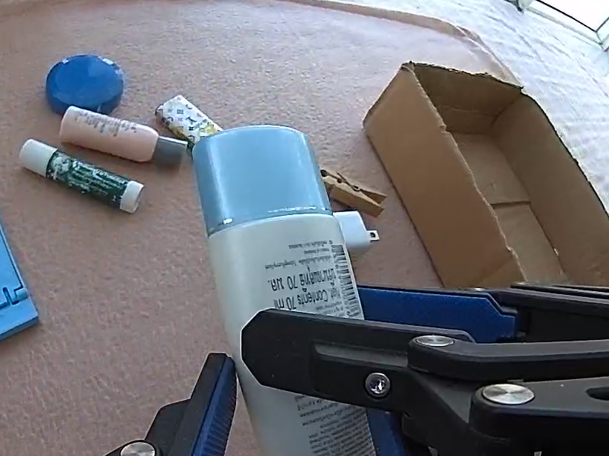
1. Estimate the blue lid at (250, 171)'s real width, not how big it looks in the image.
3.6cm
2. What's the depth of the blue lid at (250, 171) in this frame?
12.4cm
